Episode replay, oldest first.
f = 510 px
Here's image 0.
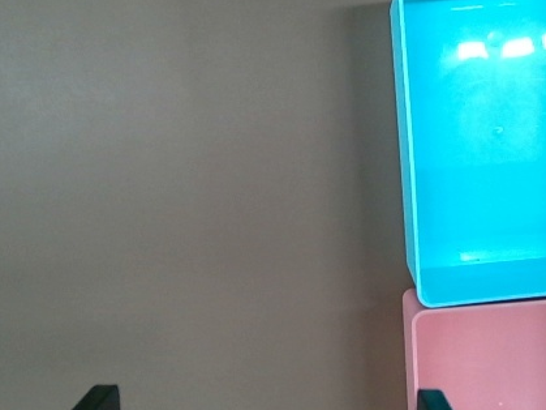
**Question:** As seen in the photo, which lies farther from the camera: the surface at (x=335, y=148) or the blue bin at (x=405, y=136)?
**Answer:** It would be the surface at (x=335, y=148).

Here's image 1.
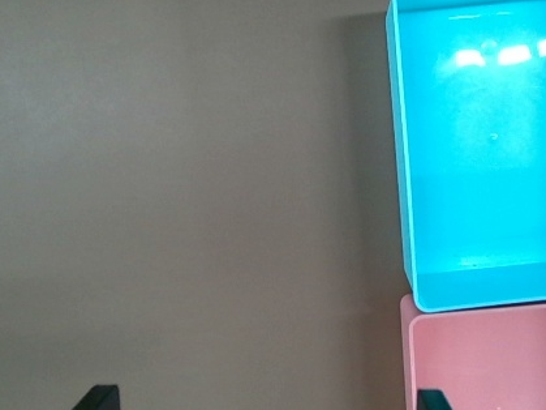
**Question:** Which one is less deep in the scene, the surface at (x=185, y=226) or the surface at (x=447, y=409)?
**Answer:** Looks like the surface at (x=447, y=409).

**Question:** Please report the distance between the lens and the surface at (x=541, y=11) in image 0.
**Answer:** 0.532 metres or so.

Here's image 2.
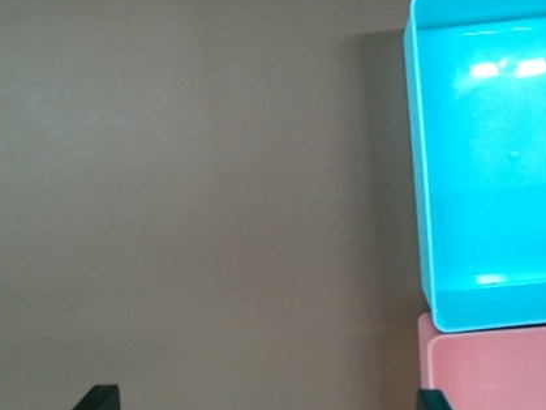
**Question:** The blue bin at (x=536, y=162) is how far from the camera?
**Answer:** About 0.548 metres from the camera.

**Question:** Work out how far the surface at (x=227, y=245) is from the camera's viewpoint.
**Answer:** 0.589 metres, roughly.

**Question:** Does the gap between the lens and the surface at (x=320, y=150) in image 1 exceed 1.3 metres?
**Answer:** No.

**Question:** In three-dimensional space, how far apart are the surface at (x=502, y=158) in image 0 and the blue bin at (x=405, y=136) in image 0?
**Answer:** Around 0.149 metres, point to point.

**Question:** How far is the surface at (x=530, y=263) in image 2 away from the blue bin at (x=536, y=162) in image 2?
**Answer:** Close to 0.115 metres.

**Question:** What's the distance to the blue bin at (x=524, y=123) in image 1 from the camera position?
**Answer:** I'd estimate 0.554 metres.

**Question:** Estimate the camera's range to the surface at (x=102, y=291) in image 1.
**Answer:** Somewhere near 0.608 metres.

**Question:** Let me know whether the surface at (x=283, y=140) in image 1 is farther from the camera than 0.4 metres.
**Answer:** Yes.

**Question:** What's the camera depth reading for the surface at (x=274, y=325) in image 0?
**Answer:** The camera is 0.595 metres from the surface at (x=274, y=325) in image 0.

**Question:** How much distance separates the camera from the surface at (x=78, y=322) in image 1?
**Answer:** It's roughly 0.614 metres from the lens.

